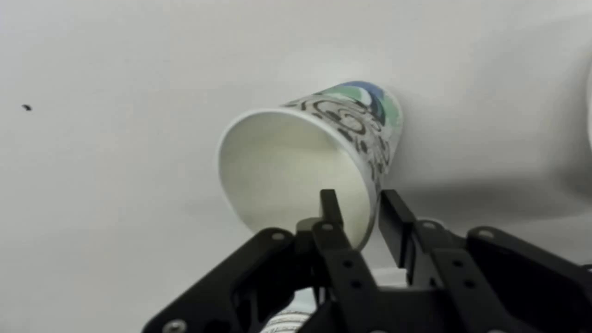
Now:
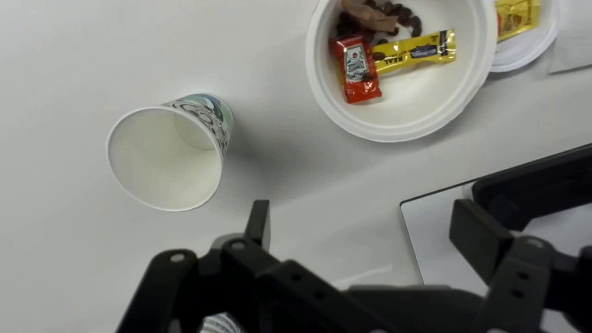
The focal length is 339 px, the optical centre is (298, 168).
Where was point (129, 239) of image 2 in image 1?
[211, 242]
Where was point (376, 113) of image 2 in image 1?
out of view
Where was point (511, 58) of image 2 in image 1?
out of view
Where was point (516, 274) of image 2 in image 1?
on the gripper
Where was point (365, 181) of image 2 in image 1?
[551, 237]
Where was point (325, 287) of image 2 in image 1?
on the gripper
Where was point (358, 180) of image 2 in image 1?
[542, 234]
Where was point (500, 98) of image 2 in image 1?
out of view
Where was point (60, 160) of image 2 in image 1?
[153, 129]
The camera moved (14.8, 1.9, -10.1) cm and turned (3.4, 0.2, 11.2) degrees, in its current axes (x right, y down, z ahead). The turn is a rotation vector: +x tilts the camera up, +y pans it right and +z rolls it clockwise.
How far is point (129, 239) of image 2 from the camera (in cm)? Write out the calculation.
In image 1: (211, 242)
Lens distortion: small
With the camera's turn undone = (211, 242) rotated by (-3.4, -0.2, -11.2) degrees = (227, 279)
Parallax in x = 227 - 129 = 98 px
Pixels from centre = 227 - 298 = -71 px
Depth = (focal length × move right - pixels from centre × move ahead) / parallax = (339 × 14.8 - (-71) × (-10.1)) / 98 = (5017.2 - 717.1) / 98 = 4300.1 / 98 = 43.9 cm
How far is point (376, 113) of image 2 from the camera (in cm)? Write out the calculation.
In image 1: out of view, so can't triangulate
Depth by eye ≈ 33.5 cm
